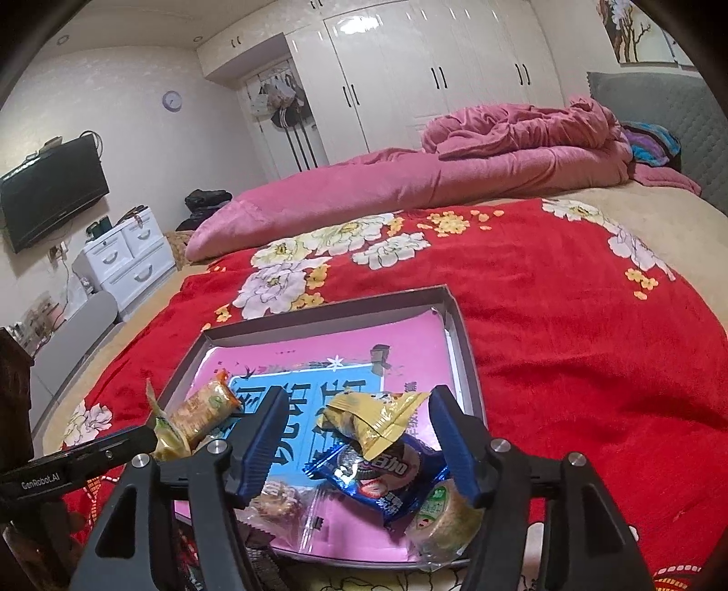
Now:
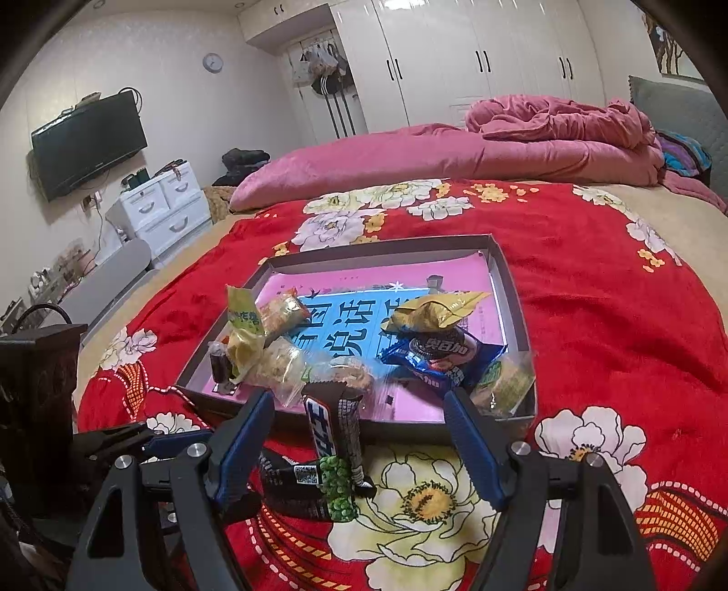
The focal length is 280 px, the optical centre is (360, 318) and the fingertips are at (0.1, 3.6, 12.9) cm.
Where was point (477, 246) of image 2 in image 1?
[430, 301]
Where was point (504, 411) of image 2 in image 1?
[449, 551]
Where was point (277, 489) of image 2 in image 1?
out of view
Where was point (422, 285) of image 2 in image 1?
[365, 359]
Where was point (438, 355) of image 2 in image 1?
[371, 474]
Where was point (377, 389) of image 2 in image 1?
[306, 506]
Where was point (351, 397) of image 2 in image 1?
[256, 545]
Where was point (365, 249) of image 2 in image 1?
[302, 316]
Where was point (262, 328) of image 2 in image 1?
[182, 434]
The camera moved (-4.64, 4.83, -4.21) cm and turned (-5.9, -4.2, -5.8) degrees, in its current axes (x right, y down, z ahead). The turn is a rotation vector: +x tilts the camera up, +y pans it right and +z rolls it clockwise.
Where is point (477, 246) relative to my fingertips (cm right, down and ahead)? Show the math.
Same point in image 1: (430, 301)
Lens distortion: too large to triangulate
Depth by eye ≈ 29.7 cm
Right of the camera ≈ 13.5 cm
Down from the camera ≈ -8.3 cm
From the fingertips = (right, down, depth) − fingertips = (13.5, -8.3, 29.7) − (0.1, 3.6, 12.9) = (13.4, -11.9, 16.8) cm
Between the fingers? no
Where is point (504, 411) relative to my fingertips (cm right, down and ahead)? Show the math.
Same point in image 1: (449, 551)
Lens distortion: too large to triangulate
Depth by eye ≈ 13.9 cm
Right of the camera ≈ 8.3 cm
Down from the camera ≈ 5.4 cm
From the fingertips = (right, down, depth) − fingertips = (8.3, 5.4, 13.9) − (0.1, 3.6, 12.9) = (8.2, 1.8, 1.0) cm
Between the fingers? no
